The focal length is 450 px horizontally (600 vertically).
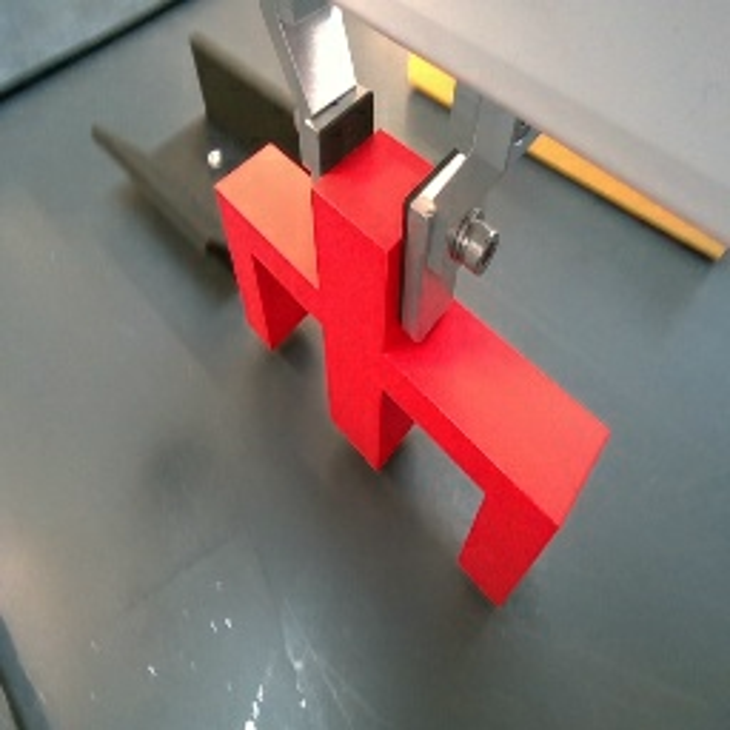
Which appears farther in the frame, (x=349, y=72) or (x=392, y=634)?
(x=392, y=634)

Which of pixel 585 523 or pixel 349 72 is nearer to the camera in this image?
pixel 349 72

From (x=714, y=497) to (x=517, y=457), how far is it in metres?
0.132

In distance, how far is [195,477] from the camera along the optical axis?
211 millimetres

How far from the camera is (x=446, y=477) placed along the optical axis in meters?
0.207

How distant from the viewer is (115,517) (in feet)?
0.665

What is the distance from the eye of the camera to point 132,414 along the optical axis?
0.743 feet

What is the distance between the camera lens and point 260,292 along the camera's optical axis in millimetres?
215

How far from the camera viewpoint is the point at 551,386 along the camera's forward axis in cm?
14.5

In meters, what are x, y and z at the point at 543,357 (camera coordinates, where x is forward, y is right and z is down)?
(0.235, 0.099, -0.003)

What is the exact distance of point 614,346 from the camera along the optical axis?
0.237 metres

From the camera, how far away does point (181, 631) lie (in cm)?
18.1

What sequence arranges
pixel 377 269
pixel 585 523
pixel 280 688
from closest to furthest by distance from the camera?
pixel 377 269
pixel 280 688
pixel 585 523

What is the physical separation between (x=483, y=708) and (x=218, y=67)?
1.003 ft

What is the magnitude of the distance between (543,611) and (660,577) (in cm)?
5.2

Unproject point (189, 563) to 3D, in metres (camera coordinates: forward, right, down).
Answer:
(0.193, -0.073, 0.065)

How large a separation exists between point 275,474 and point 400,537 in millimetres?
62

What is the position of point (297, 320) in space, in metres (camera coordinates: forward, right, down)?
(0.240, -0.032, -0.018)

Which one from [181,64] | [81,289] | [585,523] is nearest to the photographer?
[585,523]

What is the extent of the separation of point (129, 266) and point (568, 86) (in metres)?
0.271

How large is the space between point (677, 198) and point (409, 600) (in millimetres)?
155

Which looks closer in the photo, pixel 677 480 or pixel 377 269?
pixel 377 269

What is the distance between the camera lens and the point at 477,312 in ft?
0.820
